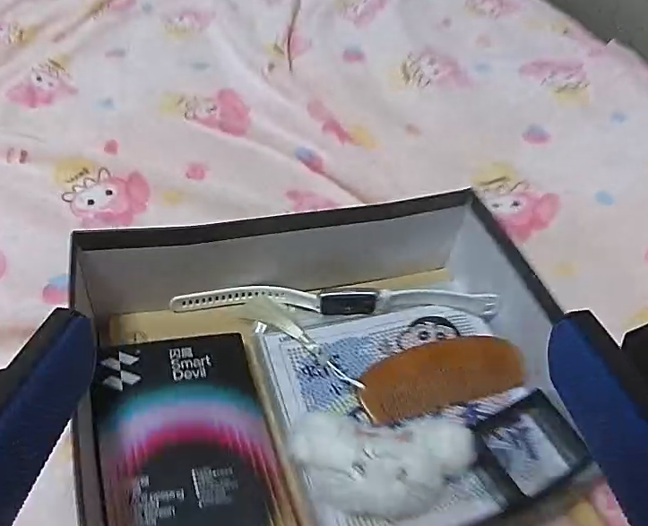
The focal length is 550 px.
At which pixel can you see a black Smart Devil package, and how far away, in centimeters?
(186, 461), 29.8 centimeters

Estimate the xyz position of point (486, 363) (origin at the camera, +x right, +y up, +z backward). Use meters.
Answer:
(0.113, -0.074, -0.372)

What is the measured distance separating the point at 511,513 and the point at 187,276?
0.26 metres

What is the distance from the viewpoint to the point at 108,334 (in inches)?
14.35

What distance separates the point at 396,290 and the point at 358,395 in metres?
0.11

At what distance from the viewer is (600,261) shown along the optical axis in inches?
16.83

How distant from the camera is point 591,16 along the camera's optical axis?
0.75 meters

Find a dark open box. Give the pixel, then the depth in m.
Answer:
[276, 229], 0.362 m

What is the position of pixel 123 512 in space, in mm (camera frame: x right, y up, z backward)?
(-108, -143, -268)

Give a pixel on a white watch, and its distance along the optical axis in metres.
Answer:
[339,299], 0.401 metres

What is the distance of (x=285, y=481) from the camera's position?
0.994 feet

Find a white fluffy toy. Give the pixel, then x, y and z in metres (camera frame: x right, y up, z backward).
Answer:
[384,456], at (0.033, -0.108, -0.289)

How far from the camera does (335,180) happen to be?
1.657 feet

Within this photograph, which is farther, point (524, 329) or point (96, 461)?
point (524, 329)

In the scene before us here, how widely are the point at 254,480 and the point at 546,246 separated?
31.1 centimetres

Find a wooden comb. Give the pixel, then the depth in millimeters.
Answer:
(442,375), 363 millimeters

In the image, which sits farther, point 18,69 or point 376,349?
point 18,69

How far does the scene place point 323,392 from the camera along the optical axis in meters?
0.35

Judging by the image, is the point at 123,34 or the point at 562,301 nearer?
the point at 562,301

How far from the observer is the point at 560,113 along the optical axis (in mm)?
535

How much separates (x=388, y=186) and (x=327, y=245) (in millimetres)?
138

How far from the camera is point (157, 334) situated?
0.37 m

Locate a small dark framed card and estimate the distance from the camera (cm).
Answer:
(527, 443), 33.4 cm
